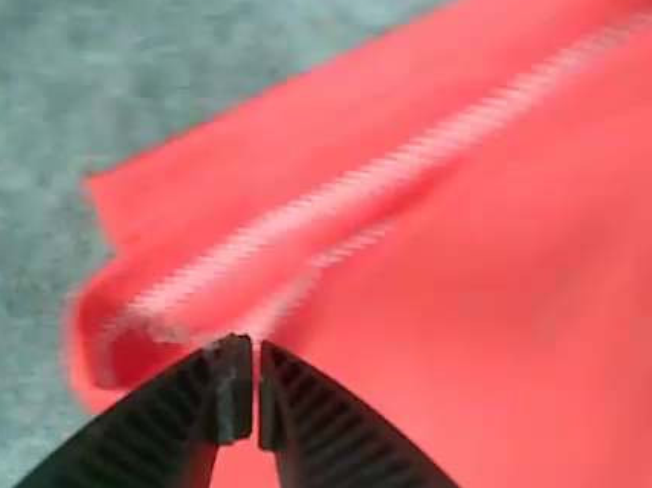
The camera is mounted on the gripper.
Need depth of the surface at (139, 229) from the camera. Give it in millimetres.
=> It's 170 millimetres away.
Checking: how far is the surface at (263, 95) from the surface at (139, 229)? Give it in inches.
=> 1.8 inches or so.
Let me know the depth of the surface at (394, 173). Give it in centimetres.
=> Its depth is about 16.2 centimetres.
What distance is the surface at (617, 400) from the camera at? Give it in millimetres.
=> Estimated at 197 millimetres.
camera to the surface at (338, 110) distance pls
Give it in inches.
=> Close to 6.2 inches.
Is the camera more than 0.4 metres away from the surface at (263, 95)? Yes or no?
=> No.
